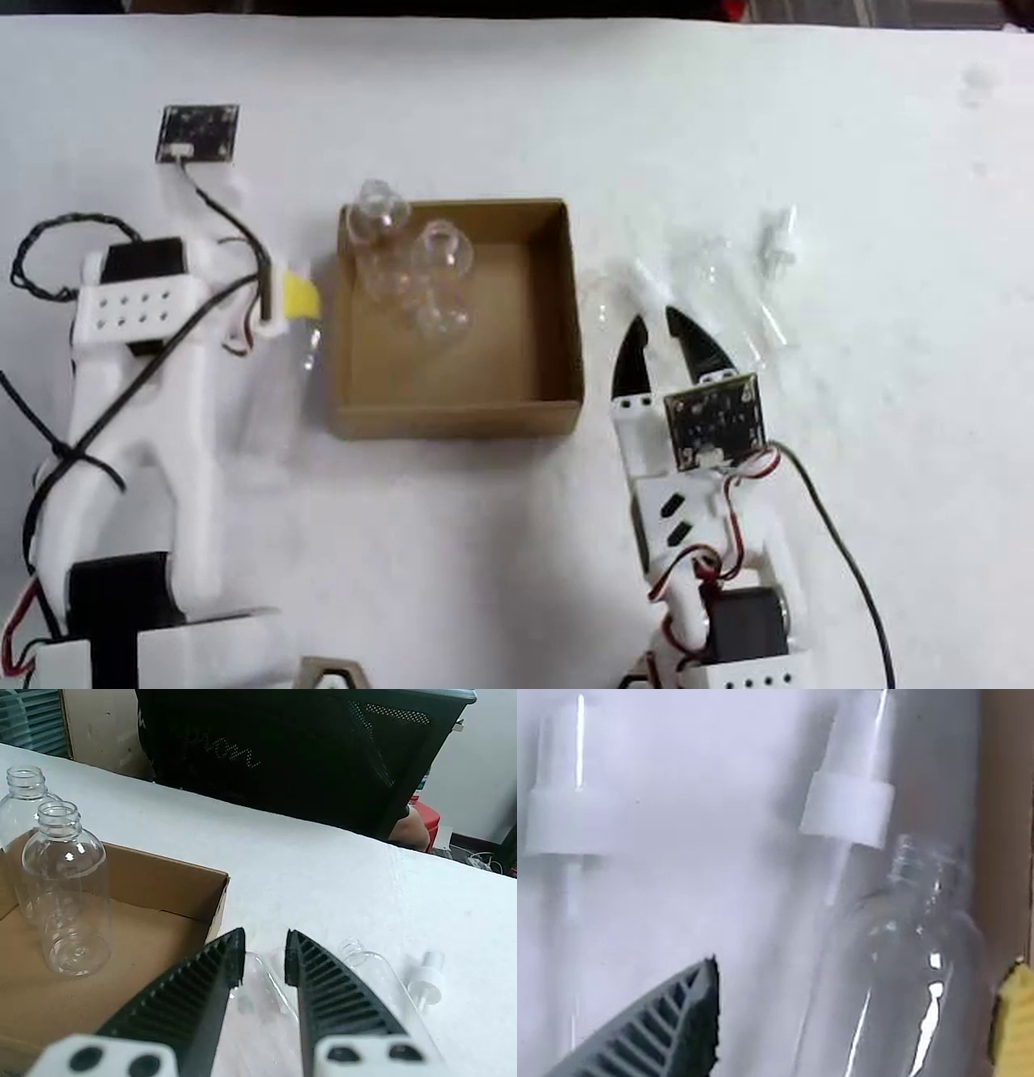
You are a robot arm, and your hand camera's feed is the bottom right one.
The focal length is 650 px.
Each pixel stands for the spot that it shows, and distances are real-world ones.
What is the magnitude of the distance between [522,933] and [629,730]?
67 mm

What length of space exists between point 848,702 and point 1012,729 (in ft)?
0.146

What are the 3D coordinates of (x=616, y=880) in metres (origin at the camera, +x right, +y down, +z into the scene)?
(-0.047, -0.001, 0.191)

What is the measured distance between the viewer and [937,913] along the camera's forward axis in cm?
19.2

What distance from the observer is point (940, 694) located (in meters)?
0.190

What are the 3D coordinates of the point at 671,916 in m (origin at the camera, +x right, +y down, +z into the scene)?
(-0.030, 0.010, 0.192)

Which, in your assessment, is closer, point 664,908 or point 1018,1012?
point 1018,1012

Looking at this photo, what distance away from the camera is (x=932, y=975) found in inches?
7.59

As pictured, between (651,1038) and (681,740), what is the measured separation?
0.355 ft

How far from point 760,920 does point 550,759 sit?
73 millimetres

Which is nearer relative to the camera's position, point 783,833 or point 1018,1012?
point 1018,1012

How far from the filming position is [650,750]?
0.623 ft

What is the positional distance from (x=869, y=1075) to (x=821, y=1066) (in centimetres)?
1.4

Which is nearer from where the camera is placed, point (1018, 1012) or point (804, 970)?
point (1018, 1012)

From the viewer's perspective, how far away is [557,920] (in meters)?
0.192

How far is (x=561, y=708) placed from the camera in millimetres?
177

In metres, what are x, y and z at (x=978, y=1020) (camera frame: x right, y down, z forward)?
(0.059, 0.040, 0.193)

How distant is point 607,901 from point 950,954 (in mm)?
102

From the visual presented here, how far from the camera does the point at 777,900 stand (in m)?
0.192

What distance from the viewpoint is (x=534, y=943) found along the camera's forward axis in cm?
19.2

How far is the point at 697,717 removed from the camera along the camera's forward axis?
7.47 inches
